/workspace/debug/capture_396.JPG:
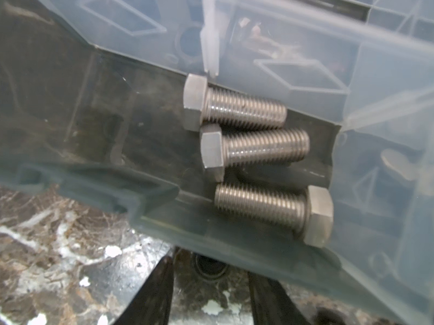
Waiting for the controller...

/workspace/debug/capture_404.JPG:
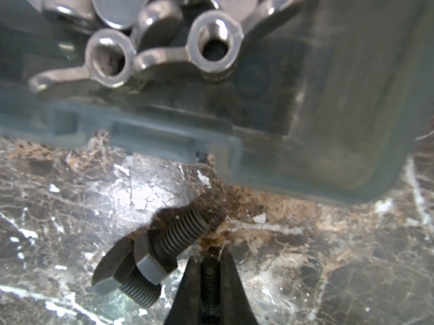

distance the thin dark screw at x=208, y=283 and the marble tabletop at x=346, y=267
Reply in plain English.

The marble tabletop at x=346, y=267 lies at a distance from the thin dark screw at x=208, y=283 of about 7.9 centimetres.

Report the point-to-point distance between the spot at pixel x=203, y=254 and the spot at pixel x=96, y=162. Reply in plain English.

distance from the spot at pixel x=203, y=254 to the spot at pixel x=96, y=162 is roughly 7.4 centimetres

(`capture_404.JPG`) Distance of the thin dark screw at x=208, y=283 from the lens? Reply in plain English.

Along the camera's viewing axis, the thin dark screw at x=208, y=283 is 8.2 centimetres out.

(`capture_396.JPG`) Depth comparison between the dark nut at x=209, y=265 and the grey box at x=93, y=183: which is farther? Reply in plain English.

Out of the dark nut at x=209, y=265 and the grey box at x=93, y=183, the one further from the camera is the dark nut.

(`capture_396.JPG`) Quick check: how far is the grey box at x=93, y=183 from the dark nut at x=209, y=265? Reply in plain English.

The Euclidean distance from the grey box at x=93, y=183 to the dark nut at x=209, y=265 measures 7.6 centimetres.

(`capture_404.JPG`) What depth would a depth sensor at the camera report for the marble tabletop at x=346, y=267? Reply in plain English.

The photo places the marble tabletop at x=346, y=267 at a depth of 10.5 centimetres.

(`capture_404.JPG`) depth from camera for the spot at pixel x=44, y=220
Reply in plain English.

The camera sees the spot at pixel x=44, y=220 at a depth of 10.0 centimetres.

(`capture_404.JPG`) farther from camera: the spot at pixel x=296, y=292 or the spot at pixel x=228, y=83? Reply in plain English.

Of the spot at pixel x=296, y=292 and the spot at pixel x=228, y=83, the one sitting further away is the spot at pixel x=296, y=292.

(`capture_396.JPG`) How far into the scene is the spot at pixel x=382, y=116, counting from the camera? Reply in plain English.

The camera is separated from the spot at pixel x=382, y=116 by 7.0 centimetres.

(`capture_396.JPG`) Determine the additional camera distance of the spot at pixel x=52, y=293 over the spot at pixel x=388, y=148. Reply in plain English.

The front-to-back separation from the spot at pixel x=388, y=148 back to the spot at pixel x=52, y=293 is 3.7 centimetres.

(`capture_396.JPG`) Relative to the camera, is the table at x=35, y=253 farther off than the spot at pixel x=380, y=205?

yes

